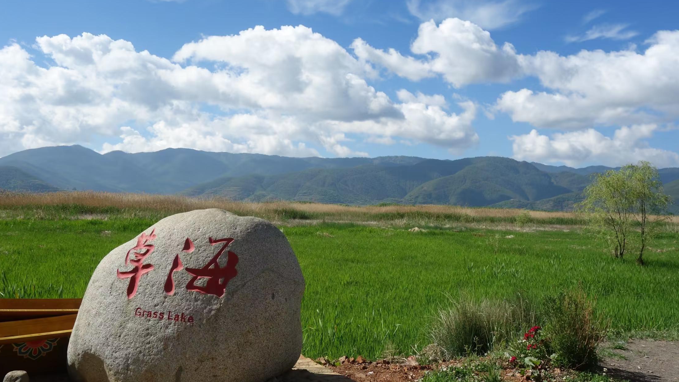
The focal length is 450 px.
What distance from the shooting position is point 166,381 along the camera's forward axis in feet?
13.4

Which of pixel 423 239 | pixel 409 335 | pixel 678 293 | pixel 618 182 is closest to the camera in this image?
pixel 409 335

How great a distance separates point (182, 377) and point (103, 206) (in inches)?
1002

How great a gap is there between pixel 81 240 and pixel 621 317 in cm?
1562

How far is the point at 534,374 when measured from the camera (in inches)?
194

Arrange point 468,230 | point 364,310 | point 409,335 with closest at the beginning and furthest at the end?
point 409,335, point 364,310, point 468,230

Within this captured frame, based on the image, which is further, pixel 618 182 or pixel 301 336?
pixel 618 182

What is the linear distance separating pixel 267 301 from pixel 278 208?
99.8 feet

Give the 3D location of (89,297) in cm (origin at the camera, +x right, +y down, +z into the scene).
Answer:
(-256, 109, 463)

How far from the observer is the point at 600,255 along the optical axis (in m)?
17.2

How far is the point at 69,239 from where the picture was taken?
1553 cm

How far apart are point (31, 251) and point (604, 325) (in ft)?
45.4

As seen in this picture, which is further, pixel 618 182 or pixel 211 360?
pixel 618 182

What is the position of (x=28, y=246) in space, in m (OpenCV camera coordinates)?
(-9.23, 1.66, 13.47)

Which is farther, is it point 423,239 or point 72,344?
point 423,239

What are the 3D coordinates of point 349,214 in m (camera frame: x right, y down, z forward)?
(0.86, 1.97, 37.28)

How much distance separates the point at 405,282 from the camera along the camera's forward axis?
10.6 metres

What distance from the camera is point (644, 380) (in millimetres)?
4960

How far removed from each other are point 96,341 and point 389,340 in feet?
12.0

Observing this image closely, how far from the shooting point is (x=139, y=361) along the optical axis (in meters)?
4.12

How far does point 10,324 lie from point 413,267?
9.77 meters

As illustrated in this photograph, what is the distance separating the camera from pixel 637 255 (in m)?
17.8

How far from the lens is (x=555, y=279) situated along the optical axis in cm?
1130
